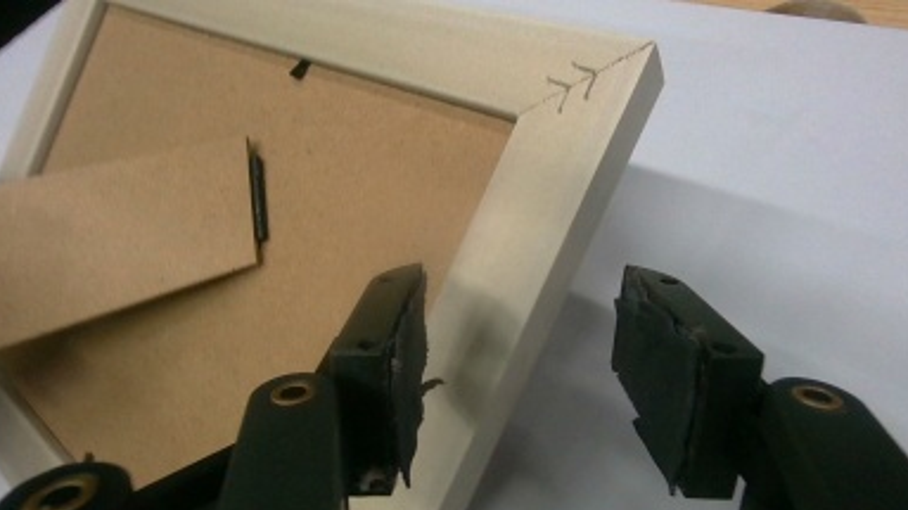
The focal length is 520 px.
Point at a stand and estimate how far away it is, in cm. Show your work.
Pixel: (98, 250)
Opposite edges: (91, 167), (120, 309)
Apparent span = sqrt((120 - 91)^2 + (309 - 167)^2) = 145 px
Actual span ≈ 4.5 cm
Distance from the camera = focal length * actual span / apparent span = 520 * 4.5 / 145 = 16.1 cm
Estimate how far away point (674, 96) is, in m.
0.217
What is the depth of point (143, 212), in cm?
15.2
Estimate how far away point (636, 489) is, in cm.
14.8
